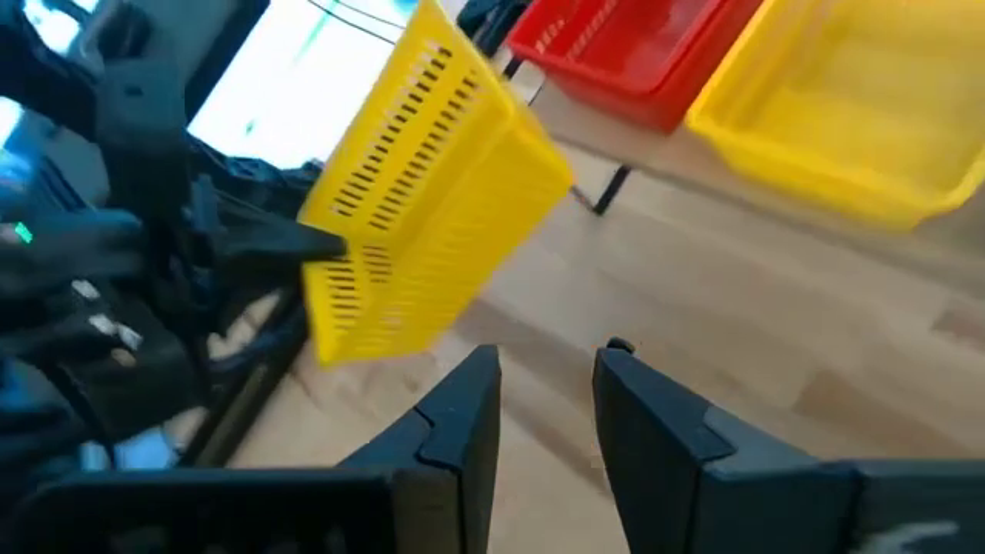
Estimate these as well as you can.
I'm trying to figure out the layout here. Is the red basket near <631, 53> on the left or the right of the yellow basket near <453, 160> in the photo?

right

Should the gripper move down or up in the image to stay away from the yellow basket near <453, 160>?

down

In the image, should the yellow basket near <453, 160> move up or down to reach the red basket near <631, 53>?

up

